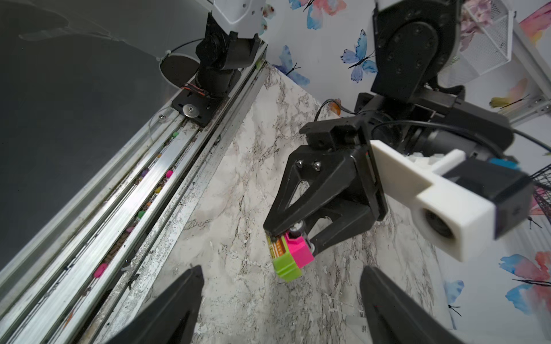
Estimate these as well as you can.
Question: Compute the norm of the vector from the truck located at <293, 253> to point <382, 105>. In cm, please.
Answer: 15.1 cm.

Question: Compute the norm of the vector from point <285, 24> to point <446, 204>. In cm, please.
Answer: 64.2 cm.

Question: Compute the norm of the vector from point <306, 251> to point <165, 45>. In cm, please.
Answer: 49.8 cm.

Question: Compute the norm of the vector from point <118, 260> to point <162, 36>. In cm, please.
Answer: 43.0 cm.

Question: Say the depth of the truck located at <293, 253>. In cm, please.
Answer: 13.5 cm.

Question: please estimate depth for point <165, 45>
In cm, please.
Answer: 42.1 cm.

